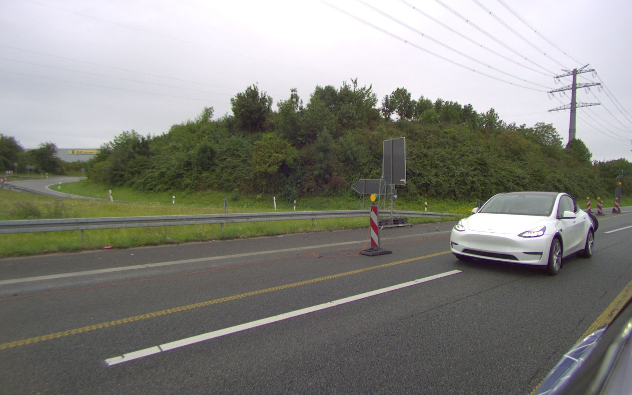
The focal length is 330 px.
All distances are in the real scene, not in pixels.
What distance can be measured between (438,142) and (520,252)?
35.2 m

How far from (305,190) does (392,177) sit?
64.9 feet

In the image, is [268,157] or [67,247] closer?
[67,247]

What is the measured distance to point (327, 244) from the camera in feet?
30.9

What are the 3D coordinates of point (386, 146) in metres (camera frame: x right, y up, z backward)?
(3.47, 2.11, -15.16)

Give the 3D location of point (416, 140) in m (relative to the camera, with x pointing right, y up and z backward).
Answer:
(14.33, 7.01, -44.53)

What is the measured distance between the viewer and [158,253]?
7835 mm

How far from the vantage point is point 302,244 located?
9.43 meters

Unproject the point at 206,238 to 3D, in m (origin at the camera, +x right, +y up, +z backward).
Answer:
(-3.34, -1.35, -10.35)

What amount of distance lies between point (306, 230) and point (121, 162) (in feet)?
128

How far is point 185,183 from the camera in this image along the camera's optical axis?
3635 cm

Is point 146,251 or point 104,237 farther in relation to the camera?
point 104,237

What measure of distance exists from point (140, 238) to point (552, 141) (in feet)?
277

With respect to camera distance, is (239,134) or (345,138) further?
(239,134)

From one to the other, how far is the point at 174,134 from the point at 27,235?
4521 cm

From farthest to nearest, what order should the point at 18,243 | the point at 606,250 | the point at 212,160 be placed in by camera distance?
the point at 212,160 → the point at 606,250 → the point at 18,243

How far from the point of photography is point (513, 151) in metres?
55.5

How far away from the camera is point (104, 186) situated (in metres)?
44.0

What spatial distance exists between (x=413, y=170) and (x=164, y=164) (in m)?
28.5

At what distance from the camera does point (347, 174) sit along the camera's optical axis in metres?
35.5

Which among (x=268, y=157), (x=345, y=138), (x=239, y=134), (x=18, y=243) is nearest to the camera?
(x=18, y=243)

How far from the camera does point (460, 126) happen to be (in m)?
54.8

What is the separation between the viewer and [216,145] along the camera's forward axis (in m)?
42.6
